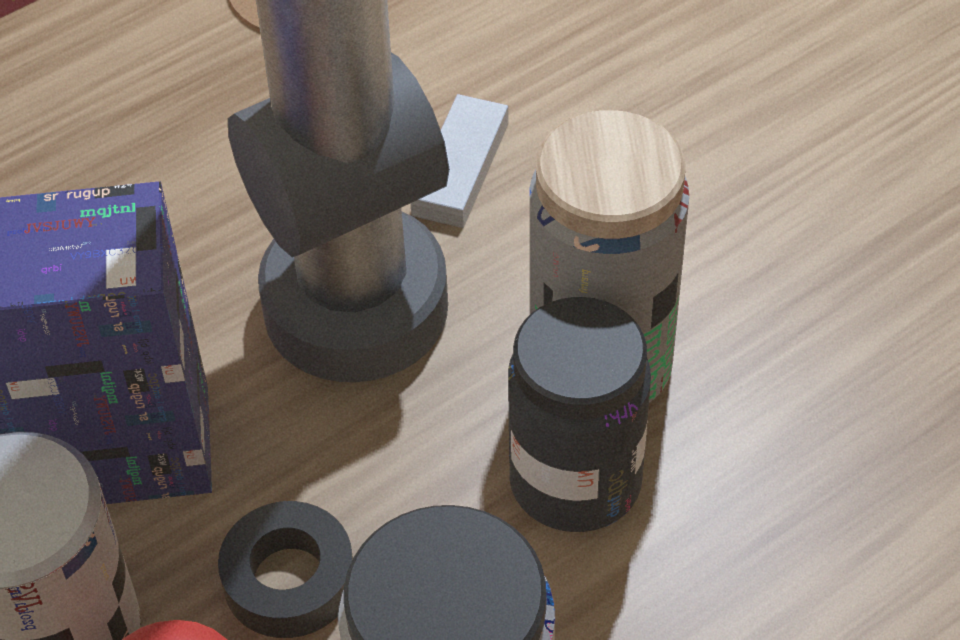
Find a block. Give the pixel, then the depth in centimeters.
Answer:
[468,159], 102.0 centimeters

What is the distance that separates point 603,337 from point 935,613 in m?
0.198

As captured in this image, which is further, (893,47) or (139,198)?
(893,47)

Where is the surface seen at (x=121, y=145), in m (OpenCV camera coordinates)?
(-0.194, -0.094, 1.052)

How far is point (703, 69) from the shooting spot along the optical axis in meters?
1.078

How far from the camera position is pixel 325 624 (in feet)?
2.859

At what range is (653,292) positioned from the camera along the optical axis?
86.4 centimetres

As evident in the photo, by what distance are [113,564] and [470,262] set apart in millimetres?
270

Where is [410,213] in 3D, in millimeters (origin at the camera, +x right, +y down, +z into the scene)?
(-36, -56, 1019)

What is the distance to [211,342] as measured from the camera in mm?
970

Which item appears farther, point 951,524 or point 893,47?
point 893,47

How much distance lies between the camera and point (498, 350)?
3.162 ft

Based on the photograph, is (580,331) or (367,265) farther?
(367,265)

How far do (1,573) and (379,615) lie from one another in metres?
0.156

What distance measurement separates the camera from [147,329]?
31.97 inches

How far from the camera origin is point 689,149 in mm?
1042

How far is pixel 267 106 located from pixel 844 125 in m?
0.347

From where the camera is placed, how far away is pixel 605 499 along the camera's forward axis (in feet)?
2.870
